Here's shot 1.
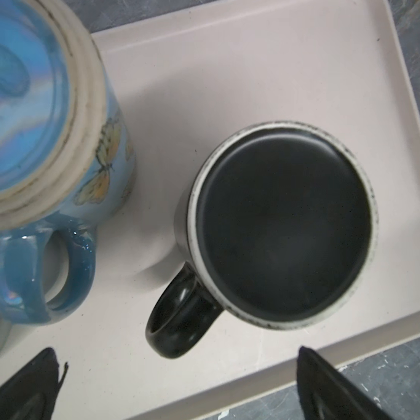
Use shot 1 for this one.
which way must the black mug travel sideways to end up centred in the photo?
left

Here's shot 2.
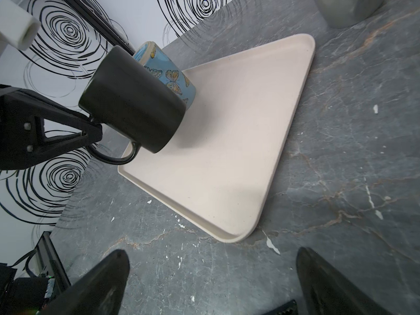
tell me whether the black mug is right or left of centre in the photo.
left

